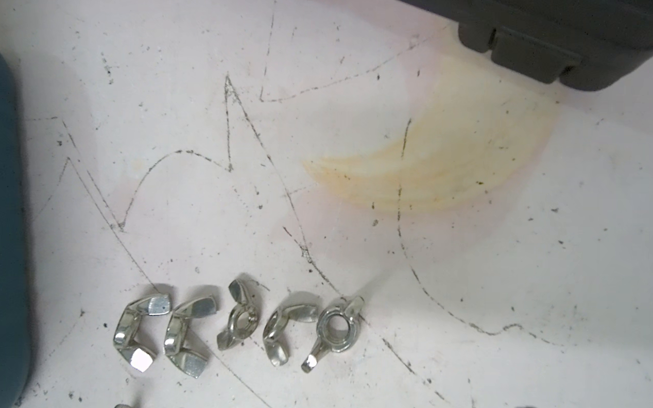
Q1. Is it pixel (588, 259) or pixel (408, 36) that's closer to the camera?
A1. pixel (588, 259)

